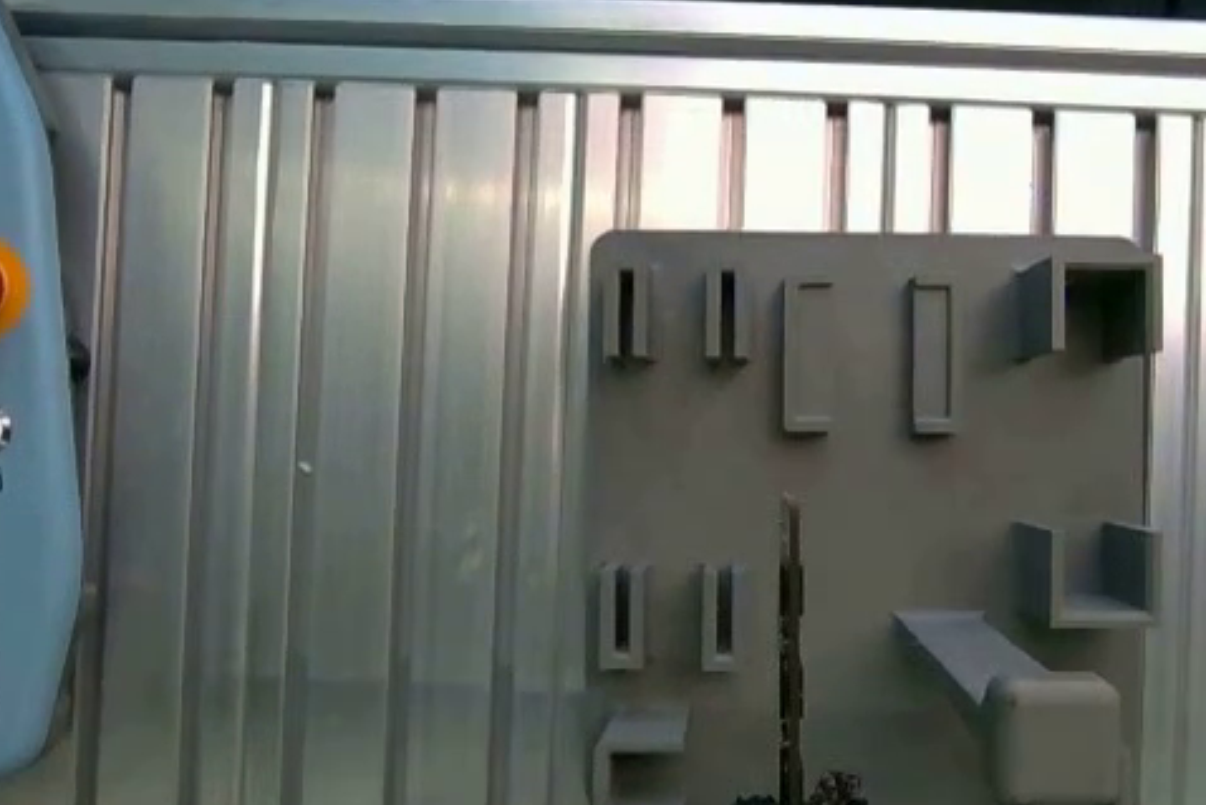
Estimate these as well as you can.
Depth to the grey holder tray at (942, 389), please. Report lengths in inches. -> About 14.2 inches from the camera.
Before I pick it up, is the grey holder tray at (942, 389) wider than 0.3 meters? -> No
